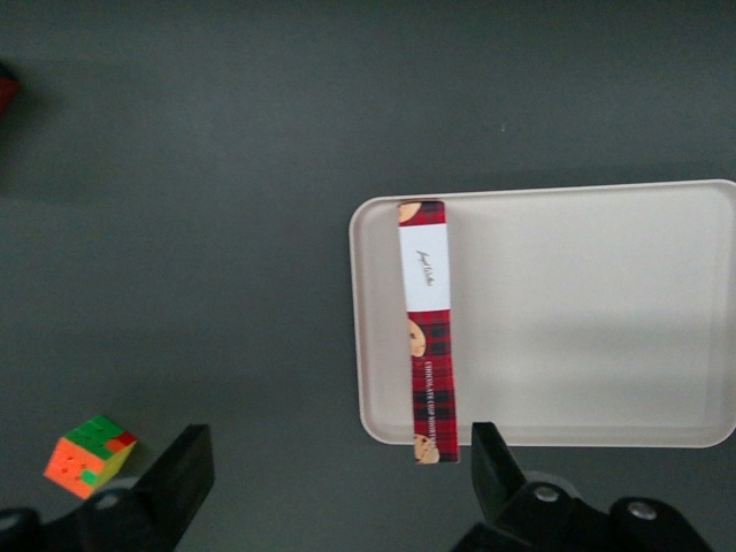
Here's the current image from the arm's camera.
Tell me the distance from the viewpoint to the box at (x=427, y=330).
Somewhere near 0.384 m.
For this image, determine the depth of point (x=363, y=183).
I'd say 0.440 m.
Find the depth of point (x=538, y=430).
About 0.454 m.
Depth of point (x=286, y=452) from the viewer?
That's 0.496 m.
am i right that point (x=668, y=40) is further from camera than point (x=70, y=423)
Nope
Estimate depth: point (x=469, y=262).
Estimated at 0.438 m.
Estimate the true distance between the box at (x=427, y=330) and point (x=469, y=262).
Around 0.095 m.
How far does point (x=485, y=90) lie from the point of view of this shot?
Around 0.413 m.
